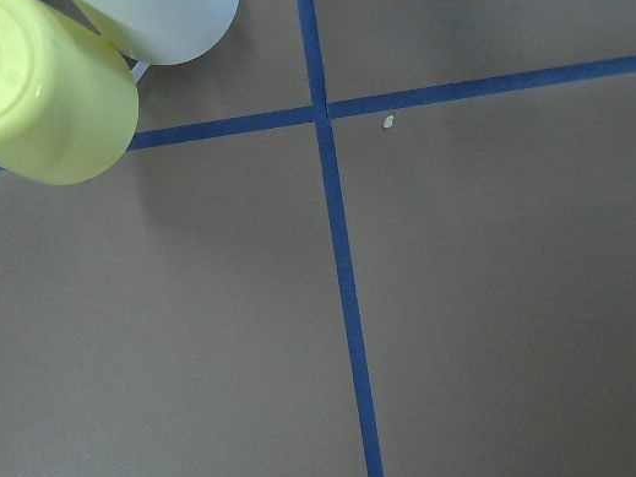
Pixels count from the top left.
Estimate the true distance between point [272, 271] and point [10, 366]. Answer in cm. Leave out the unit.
17.4
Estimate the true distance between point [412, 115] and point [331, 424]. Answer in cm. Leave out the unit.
19.7
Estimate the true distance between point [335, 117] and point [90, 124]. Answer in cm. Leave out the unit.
16.2
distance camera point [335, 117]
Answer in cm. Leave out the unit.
34.8
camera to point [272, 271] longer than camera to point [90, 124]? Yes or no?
Yes.
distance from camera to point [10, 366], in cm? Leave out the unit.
34.5
